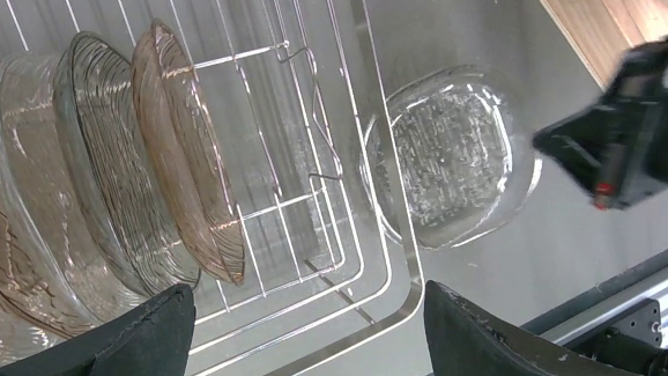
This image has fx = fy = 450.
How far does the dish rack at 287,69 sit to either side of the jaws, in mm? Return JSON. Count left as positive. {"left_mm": 16}
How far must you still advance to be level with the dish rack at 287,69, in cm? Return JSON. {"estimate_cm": 24.0}
